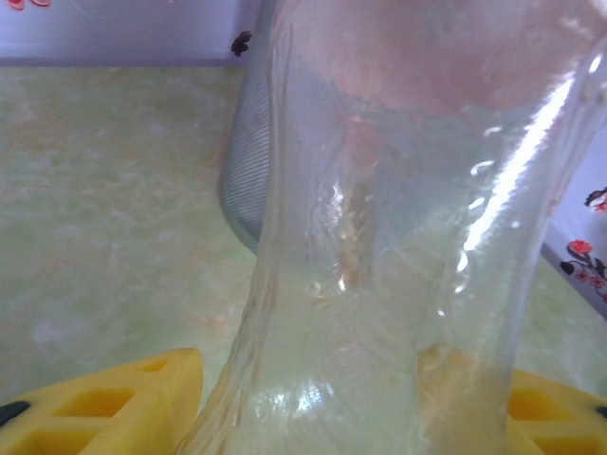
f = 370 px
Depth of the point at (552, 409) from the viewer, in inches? ~2.3 in.
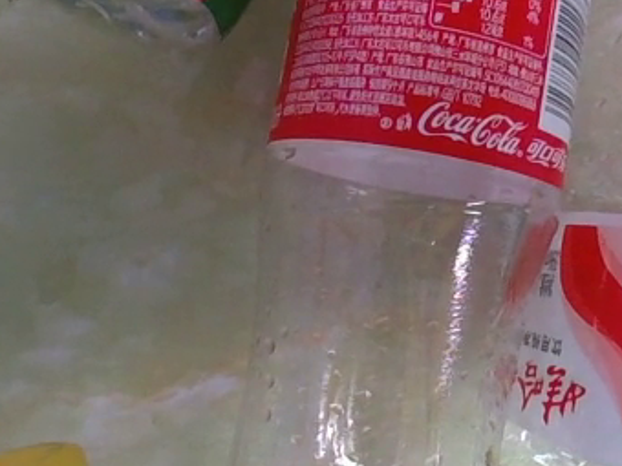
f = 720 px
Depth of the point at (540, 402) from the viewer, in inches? ~5.6 in.
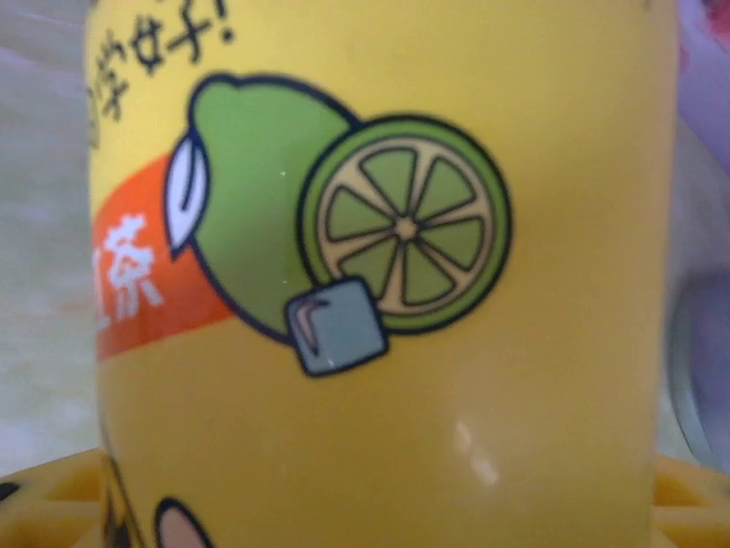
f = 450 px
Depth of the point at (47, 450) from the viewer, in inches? ~6.7 in.
